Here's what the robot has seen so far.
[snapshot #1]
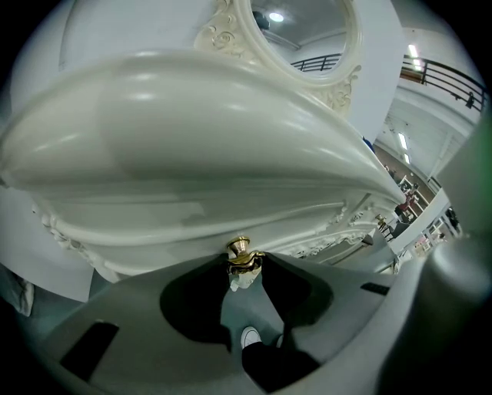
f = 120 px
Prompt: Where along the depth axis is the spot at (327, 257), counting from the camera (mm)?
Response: 566mm

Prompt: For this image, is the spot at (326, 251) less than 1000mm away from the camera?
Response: Yes

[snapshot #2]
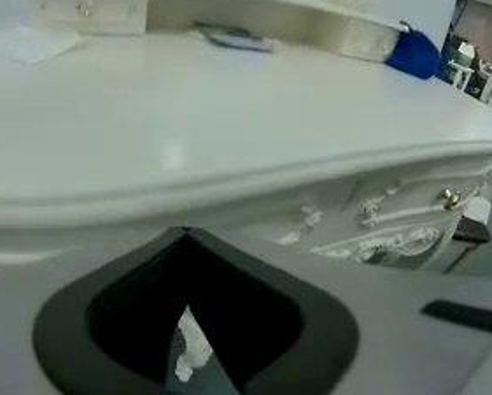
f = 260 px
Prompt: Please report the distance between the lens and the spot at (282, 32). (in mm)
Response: 477mm

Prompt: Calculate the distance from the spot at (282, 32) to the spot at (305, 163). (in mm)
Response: 426mm

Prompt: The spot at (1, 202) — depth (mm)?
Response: 98mm

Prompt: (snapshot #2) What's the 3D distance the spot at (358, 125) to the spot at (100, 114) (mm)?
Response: 231mm

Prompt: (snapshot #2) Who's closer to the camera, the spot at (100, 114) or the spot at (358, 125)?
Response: The spot at (100, 114)

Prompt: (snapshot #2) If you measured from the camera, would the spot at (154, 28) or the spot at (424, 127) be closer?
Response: The spot at (424, 127)

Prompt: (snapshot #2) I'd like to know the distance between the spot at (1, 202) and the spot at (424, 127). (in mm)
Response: 394mm

